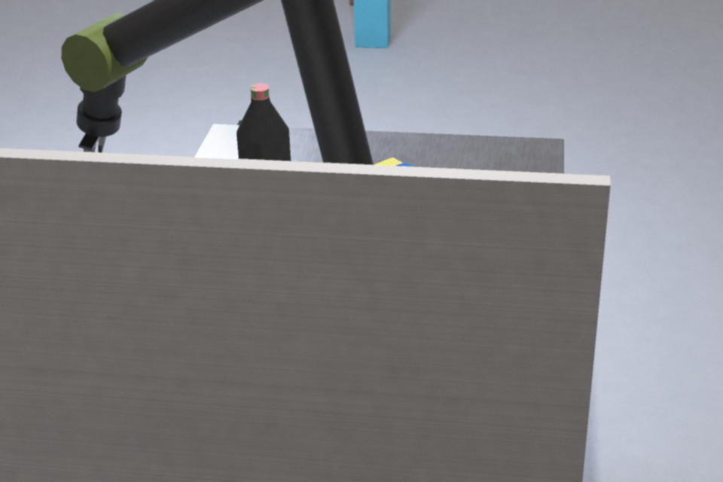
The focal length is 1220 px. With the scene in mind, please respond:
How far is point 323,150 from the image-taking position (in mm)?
1763

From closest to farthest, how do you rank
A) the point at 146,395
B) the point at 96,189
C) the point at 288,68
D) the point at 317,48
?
1. the point at 96,189
2. the point at 146,395
3. the point at 317,48
4. the point at 288,68

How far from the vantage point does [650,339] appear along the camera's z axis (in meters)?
3.023

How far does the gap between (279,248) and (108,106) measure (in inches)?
30.11

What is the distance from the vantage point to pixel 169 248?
1.304 m

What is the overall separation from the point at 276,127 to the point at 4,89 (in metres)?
2.747

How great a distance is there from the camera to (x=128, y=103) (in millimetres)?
4307

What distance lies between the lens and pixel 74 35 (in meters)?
1.844

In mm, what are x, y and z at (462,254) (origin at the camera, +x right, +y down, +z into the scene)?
(105, 14, 1256)

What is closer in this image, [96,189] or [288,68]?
[96,189]

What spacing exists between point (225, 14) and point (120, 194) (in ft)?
1.772

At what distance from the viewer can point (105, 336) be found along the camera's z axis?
4.524ft

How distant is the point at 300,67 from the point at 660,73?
2984 millimetres

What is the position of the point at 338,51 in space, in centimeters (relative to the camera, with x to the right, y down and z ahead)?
(-3.2, -26.5, 170.0)

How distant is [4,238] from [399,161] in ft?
3.699

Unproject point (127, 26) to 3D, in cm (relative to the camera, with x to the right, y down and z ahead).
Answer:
(-35.0, -32.1, 181.9)

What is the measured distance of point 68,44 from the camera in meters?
1.859

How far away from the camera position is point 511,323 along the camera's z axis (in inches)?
50.87

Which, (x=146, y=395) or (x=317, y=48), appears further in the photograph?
(x=317, y=48)

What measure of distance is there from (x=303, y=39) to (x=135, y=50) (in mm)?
299

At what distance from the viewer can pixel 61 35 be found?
16.032 ft

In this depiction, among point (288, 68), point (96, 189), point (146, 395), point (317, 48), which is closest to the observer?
point (96, 189)
